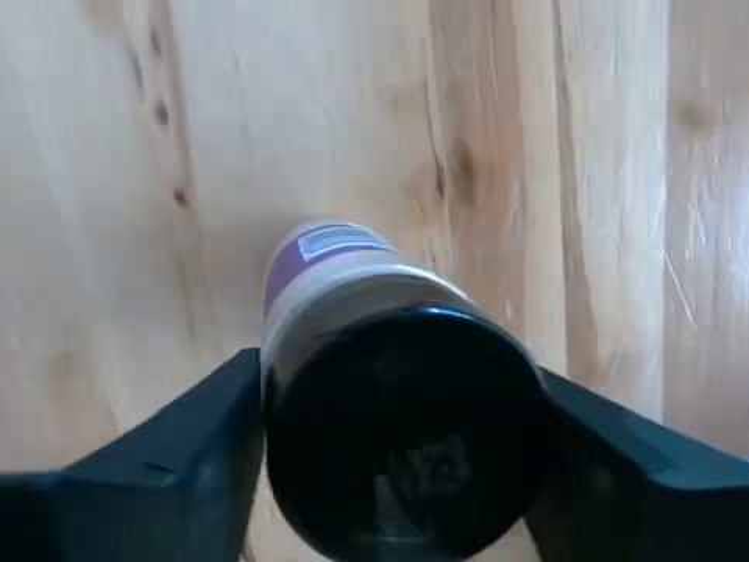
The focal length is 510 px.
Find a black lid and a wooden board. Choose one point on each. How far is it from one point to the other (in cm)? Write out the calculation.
Black lid: at (411, 442), depth ~ 7.7 cm
Wooden board: at (85, 147), depth ~ 16.0 cm
Gap in the image plane ~ 11.3 cm
Depth gap = 16.0 - 7.7 = 8.3 cm
Straight-line distance = sqrt(gap in the image plane**2 + depth gap**2) = sqrt(11.3**2 + 8.3**2) = 14.0 cm
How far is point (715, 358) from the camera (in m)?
0.21
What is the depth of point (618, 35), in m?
0.18
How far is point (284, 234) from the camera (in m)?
0.17
